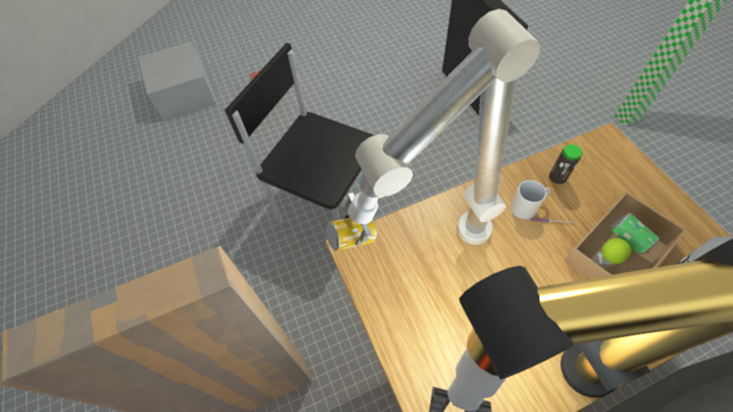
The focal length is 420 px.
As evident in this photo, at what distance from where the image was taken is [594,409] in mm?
1730

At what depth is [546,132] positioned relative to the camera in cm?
251.9

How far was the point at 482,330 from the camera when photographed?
22.31 inches

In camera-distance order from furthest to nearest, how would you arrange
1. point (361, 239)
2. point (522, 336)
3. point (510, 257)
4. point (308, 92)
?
point (308, 92) → point (510, 257) → point (361, 239) → point (522, 336)

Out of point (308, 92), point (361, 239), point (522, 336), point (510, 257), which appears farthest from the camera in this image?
point (308, 92)

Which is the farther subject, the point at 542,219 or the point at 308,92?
the point at 308,92

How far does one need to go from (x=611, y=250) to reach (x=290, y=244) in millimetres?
1464

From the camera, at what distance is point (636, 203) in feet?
4.470

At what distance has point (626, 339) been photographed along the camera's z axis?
858 mm

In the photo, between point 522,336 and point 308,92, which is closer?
point 522,336

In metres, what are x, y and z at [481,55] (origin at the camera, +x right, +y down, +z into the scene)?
(0.200, -0.263, 0.735)

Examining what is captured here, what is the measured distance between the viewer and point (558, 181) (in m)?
1.468

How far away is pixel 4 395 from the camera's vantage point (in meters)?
1.851

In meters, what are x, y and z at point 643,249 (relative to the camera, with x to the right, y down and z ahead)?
(0.817, 0.129, 1.245)

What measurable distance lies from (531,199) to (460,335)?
54.1 cm

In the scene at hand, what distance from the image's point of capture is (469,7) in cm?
226.8

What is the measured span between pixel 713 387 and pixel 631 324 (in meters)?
0.863

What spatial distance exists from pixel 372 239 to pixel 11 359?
0.774 meters

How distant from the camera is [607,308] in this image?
53.7 cm

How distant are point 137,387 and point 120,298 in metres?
0.353

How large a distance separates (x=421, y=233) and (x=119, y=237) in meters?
1.724

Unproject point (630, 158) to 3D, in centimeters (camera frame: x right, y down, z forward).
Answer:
(95.7, -17.1, 153.0)

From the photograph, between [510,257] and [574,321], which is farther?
[510,257]
